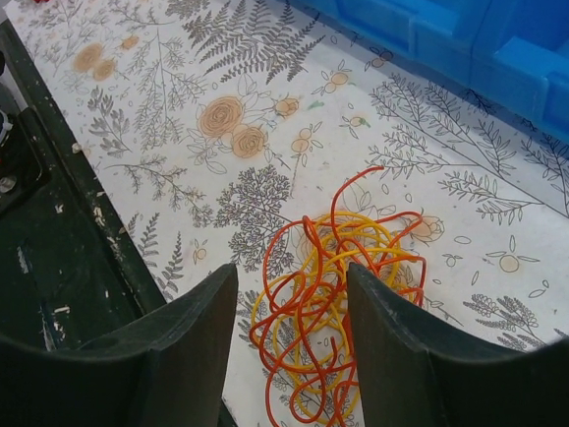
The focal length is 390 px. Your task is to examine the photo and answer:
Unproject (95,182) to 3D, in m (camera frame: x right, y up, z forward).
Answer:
(-0.167, 0.027, 0.346)

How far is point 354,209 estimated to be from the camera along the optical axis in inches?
9.43

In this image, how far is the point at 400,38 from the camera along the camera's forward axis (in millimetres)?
238

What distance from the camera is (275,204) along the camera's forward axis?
0.860 feet

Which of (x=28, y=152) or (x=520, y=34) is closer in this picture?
(x=520, y=34)

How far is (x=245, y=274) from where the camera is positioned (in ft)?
0.813

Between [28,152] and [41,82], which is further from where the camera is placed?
[41,82]

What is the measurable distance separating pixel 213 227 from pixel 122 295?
0.087 m

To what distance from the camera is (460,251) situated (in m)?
0.207

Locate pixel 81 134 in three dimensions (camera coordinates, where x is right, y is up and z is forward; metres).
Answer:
(-0.194, 0.075, 0.373)

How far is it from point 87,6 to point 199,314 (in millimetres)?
516

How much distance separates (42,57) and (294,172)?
0.382 meters

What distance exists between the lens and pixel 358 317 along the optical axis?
0.122 meters

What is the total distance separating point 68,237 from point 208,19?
9.40 inches

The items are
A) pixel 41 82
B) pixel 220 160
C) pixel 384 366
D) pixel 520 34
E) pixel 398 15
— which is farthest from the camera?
pixel 41 82

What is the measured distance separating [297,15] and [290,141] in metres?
0.129

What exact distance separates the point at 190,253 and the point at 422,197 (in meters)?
0.158

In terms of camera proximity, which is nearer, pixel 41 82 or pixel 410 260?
pixel 410 260

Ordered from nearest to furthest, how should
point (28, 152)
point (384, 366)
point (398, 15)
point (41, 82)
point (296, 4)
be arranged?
point (384, 366), point (398, 15), point (296, 4), point (28, 152), point (41, 82)

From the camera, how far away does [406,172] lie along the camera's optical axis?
23.7cm

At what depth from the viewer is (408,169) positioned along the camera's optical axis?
0.238 metres

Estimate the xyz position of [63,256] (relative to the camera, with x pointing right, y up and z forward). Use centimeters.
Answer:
(-18.2, -3.5, 31.9)

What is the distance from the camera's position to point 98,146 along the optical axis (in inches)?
13.99
